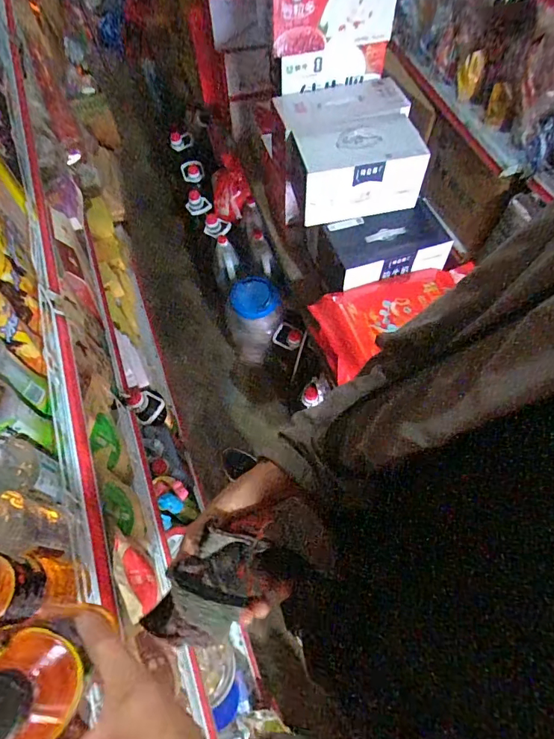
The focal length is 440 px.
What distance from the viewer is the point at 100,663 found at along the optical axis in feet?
0.891

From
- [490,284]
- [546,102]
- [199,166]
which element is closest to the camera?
[490,284]

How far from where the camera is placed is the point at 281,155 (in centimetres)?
109.5

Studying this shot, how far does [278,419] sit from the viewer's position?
5.427 feet

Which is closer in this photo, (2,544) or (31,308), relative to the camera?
(2,544)

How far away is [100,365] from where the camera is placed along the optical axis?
3.191ft

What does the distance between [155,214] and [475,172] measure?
1.309 metres

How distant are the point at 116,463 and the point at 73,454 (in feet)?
0.999

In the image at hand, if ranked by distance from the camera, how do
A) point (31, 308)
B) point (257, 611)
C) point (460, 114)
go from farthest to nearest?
point (460, 114) → point (31, 308) → point (257, 611)

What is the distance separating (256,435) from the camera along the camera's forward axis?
159.6 centimetres

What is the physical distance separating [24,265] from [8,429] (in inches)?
12.56

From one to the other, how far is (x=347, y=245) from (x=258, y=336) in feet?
1.691

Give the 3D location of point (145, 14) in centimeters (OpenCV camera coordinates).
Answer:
(-65.1, -176.4, 217.8)

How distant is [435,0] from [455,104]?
1.055 feet

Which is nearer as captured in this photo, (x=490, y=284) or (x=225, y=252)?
(x=490, y=284)

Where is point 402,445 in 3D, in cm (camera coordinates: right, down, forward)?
(9.7, 5.9, 34.0)

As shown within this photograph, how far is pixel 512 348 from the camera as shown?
257 mm

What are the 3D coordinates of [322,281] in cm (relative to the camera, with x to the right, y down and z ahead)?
(13.8, -26.4, 132.0)

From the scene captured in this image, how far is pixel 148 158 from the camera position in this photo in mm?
2103

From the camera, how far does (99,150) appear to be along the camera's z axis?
1.895 meters

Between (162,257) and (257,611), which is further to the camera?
(162,257)

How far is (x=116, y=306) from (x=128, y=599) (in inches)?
37.37

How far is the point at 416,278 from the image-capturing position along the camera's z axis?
106.8cm
